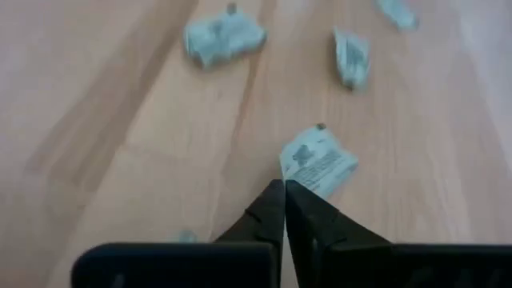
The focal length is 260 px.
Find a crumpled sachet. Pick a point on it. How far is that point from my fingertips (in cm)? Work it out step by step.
Where the fingertips would meet: at (282, 189), depth ≈ 10.9 cm
Crumpled sachet: at (318, 162), depth ≈ 13.3 cm
Forward = object depth − fingertip depth = 13.3 − 10.9 = 2.4 cm
Right of the fingertips ≈ 2.1 cm
Down from the fingertips ≈ -1.0 cm
Straight-line distance = √(forward² + right² + down²) = √(2.4² + 2.1² + (-1.0)²) = 3.3 cm
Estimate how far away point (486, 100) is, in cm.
21.1
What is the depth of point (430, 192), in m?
0.15
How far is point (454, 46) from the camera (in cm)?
23.8
